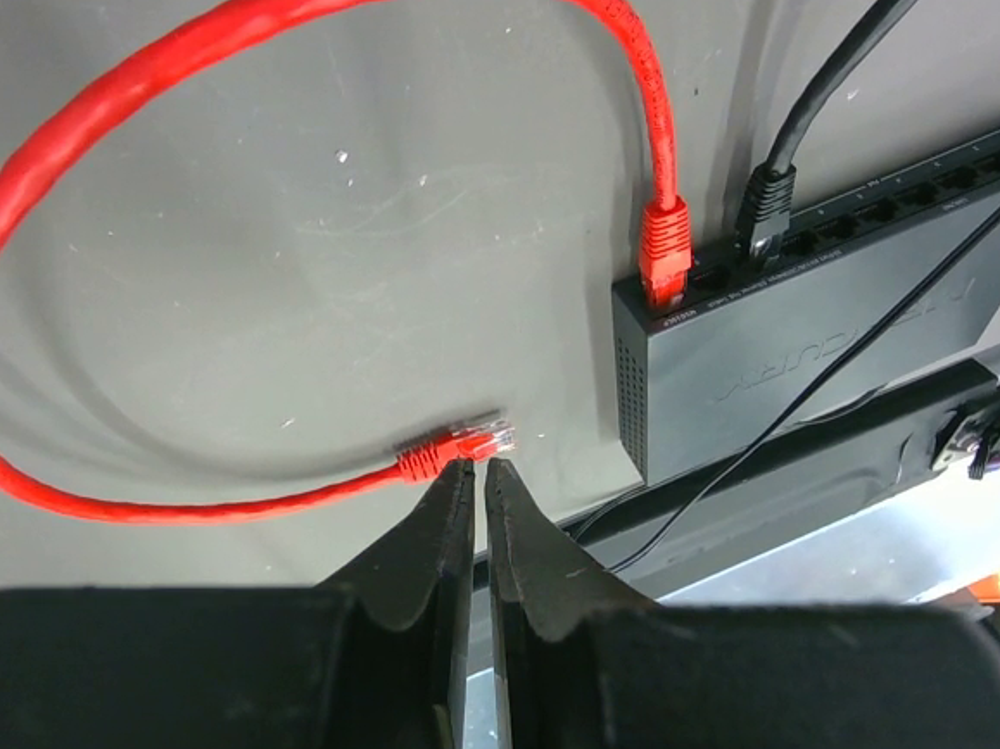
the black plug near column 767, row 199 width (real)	0.015 m
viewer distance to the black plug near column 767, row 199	0.192 m
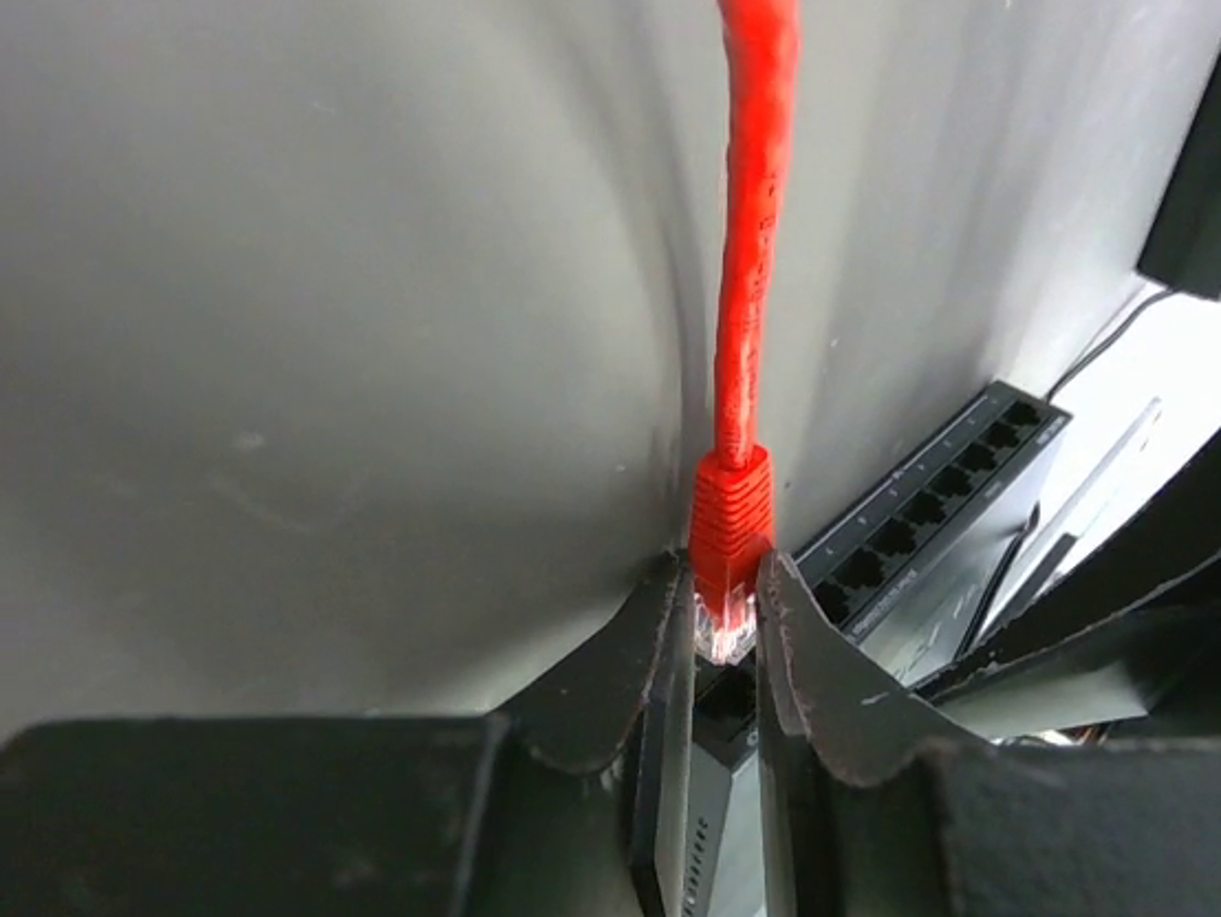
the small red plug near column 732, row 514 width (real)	0.014 m
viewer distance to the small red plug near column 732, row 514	0.133 m
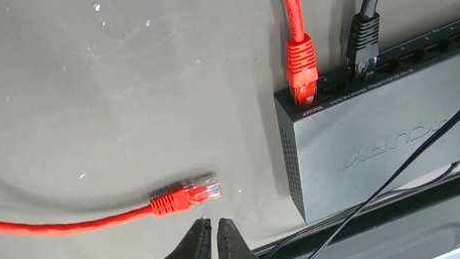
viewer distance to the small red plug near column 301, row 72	0.191 m
